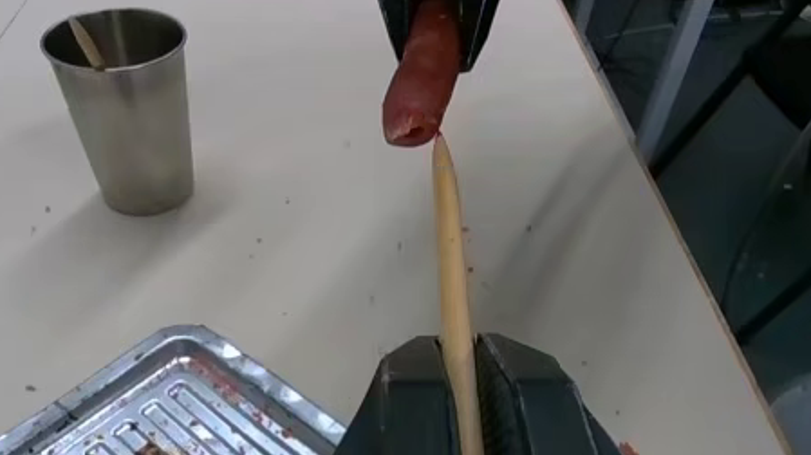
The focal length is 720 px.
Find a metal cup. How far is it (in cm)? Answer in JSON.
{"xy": [129, 107], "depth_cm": 32.4}
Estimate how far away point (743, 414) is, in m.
0.29
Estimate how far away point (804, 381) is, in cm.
45.2
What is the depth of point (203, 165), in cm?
40.2
